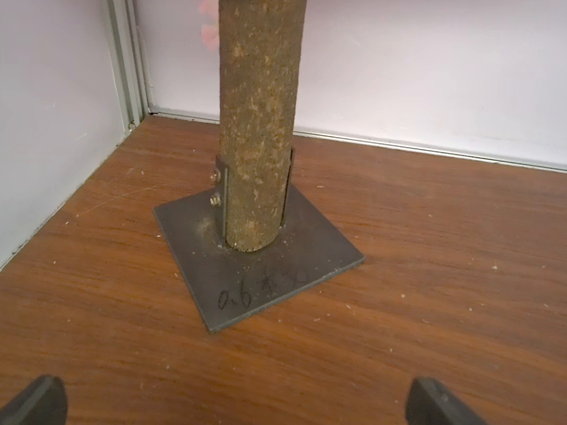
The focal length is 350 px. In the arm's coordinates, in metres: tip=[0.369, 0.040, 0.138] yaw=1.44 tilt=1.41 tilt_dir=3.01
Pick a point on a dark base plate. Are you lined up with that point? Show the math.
Dark base plate: at (235, 281)
Going straight down, the gripper lands: below the picture
Offset right in the picture ≈ 0.002 m
Offset up in the picture ≈ 0.124 m
Picture right, in the arm's axes = (cos(yaw), sin(yaw)) = (cos(1.44), sin(1.44)) = (0.130, 0.991)
Picture up, in the arm's axes = (-sin(yaw), cos(yaw)) = (-0.991, 0.130)
Move = offset right · picture right + offset up · picture up = 0.002 · (0.130, 0.991) + 0.124 · (-0.991, 0.130) = (-0.123, 0.018) m
Target = tip + move = (0.369, 0.040) + (-0.123, 0.018) = (0.246, 0.058) m
Distance to move = √((-0.123)² + 0.018²) = 0.124 m
Lined up (within 0.02 m)? 0.124 ≥ 0.02, so no
